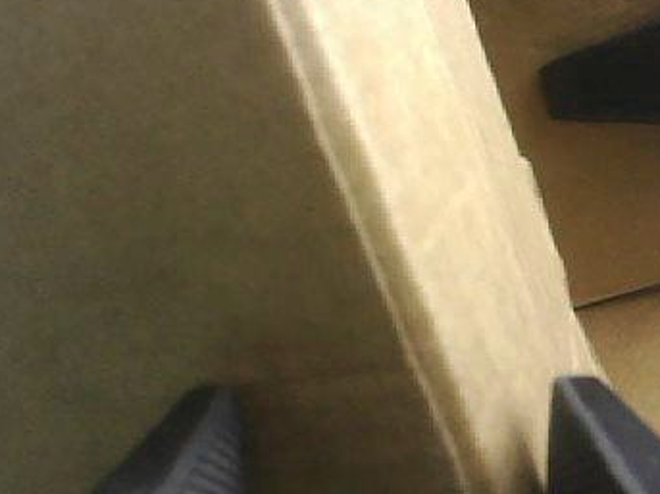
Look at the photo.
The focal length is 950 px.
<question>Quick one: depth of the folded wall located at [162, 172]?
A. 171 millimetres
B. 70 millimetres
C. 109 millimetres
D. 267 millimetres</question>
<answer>C.</answer>
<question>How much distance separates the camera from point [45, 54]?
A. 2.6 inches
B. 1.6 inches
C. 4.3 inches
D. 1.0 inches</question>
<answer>C.</answer>
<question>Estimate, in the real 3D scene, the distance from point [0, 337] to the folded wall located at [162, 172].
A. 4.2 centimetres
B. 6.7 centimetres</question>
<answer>A.</answer>
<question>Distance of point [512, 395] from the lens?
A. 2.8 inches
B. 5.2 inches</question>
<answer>B.</answer>
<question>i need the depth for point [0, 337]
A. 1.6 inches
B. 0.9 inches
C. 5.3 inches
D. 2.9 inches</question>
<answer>C.</answer>
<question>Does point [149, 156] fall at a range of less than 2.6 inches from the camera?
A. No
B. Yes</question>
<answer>A.</answer>
